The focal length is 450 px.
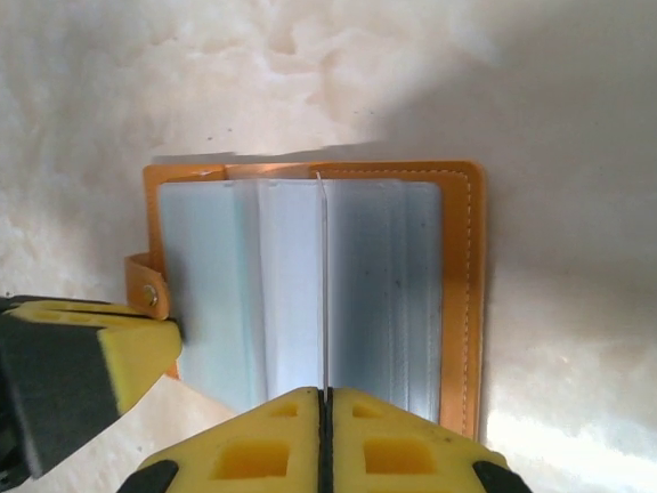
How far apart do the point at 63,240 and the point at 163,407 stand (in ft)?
0.428

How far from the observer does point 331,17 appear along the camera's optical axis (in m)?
0.141

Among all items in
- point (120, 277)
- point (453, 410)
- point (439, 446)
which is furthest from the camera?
point (120, 277)

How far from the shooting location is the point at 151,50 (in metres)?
0.200

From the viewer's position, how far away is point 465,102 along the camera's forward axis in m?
0.120

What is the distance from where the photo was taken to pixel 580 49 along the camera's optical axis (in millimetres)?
102

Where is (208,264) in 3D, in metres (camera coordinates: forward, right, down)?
(0.180, -0.048, 0.007)

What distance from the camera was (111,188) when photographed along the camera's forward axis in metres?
0.238

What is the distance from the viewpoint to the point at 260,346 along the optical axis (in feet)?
0.554

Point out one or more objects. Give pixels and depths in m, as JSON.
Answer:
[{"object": "thin sheet", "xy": [322, 283], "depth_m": 0.141}]

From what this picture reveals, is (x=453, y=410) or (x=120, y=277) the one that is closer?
(x=453, y=410)

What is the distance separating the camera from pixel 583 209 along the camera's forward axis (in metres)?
0.107

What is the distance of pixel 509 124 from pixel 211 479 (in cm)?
10.3

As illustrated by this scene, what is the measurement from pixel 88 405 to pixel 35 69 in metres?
0.223

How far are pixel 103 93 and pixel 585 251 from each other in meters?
0.232

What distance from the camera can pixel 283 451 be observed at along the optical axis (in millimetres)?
70

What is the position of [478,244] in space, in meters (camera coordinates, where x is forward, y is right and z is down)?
(0.119, 0.040, -0.001)

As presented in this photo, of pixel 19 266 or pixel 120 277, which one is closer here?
pixel 120 277
